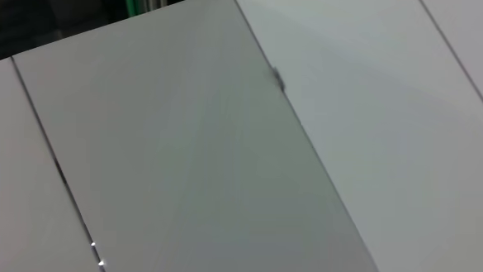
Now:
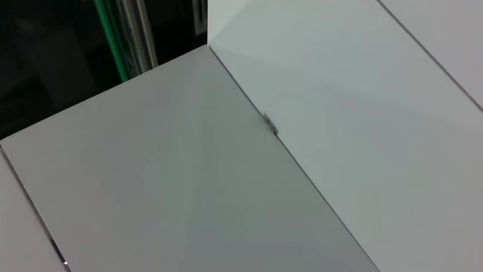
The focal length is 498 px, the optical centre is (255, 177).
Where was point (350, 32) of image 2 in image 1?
[374, 4]
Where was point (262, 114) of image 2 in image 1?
[272, 67]
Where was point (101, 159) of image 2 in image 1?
[111, 89]
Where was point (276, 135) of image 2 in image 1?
[283, 91]
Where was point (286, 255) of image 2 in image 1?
[277, 206]
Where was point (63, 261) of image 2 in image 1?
[65, 182]
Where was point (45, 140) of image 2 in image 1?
[58, 62]
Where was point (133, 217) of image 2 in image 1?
[136, 149]
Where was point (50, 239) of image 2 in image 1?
[55, 159]
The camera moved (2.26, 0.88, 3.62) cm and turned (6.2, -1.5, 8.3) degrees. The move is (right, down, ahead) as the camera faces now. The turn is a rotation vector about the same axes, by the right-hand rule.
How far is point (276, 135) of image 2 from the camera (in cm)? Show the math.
In image 1: (283, 91)
Lens distortion: small
Without the rotation = (283, 91) rotated by (-6.2, 1.5, -8.3) degrees = (287, 141)
Disparity in x = 287 - 276 = 11 px
Pixels from centre = 287 - 255 = 32 px
Depth = (focal length * move right - pixels from centre * move ahead) / disparity = (498 * 2.26 - 32 * 3.62) / 11 = (1125.48 - 115.84) / 11 = 1009.64 / 11 = 91.8 cm
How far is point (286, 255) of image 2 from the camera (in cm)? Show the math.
In image 1: (277, 206)
Lens distortion: small
Without the rotation = (277, 206) rotated by (-6.2, 1.5, -8.3) degrees = (298, 256)
Disparity in x = 298 - 286 = 12 px
Pixels from centre = 298 - 255 = 43 px
Depth = (focal length * move right - pixels from centre * move ahead) / disparity = (498 * 2.26 - 43 * 3.62) / 12 = (1125.48 - 155.66) / 12 = 969.82 / 12 = 80.8 cm
